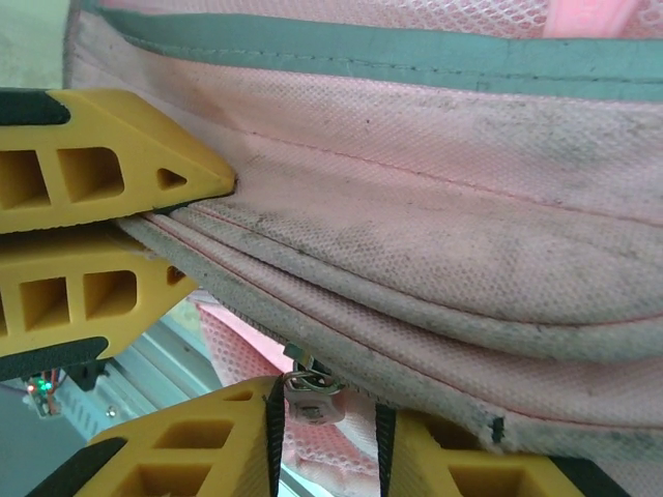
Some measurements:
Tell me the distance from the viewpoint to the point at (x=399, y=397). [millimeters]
71 mm.
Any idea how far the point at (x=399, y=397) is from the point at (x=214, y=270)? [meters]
0.044 m.
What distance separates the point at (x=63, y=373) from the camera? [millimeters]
367 mm.
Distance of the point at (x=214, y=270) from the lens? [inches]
3.3 in.
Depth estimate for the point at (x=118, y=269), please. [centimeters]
8.9 cm.
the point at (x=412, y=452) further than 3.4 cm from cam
Yep.
